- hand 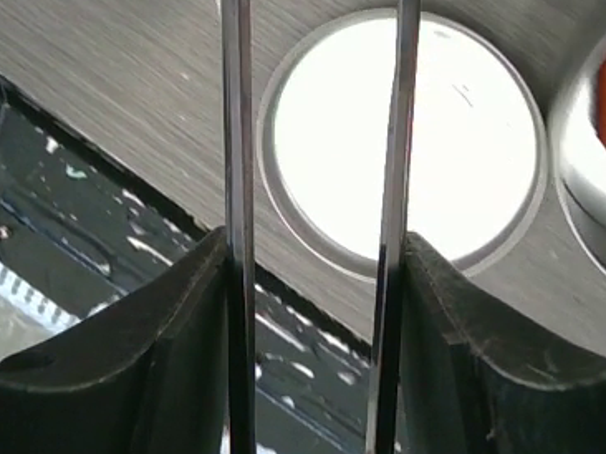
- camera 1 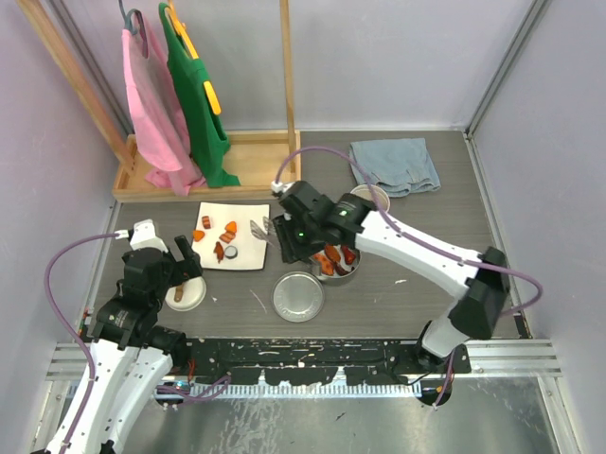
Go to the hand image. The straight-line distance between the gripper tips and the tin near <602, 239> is 19.7 cm.
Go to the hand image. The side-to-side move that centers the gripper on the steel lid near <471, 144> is 7.1 cm right.
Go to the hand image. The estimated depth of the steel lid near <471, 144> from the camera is 31.0 cm.
